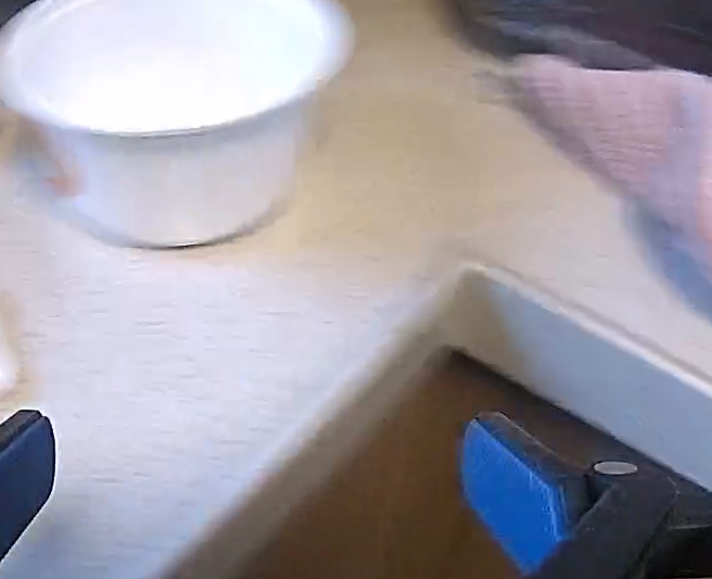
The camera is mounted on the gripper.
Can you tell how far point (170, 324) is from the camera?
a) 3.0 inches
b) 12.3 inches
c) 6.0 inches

b

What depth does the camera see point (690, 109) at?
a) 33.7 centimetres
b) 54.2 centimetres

a

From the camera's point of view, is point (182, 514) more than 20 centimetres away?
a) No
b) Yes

b

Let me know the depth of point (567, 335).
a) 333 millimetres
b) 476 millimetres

a

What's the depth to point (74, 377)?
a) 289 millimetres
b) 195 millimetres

a

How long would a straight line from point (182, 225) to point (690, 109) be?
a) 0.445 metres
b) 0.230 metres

b

